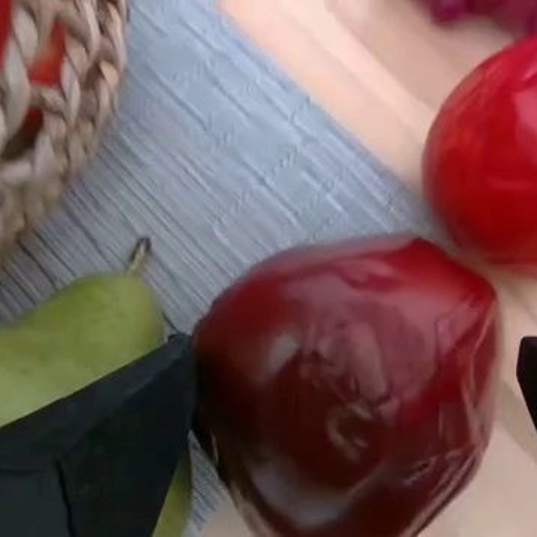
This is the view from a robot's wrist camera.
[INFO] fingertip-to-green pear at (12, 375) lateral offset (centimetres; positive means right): -8.1
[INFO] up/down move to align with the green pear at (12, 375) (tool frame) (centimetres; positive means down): +0.5
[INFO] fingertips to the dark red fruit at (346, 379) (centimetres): 1.2
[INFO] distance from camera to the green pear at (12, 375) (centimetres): 10.9
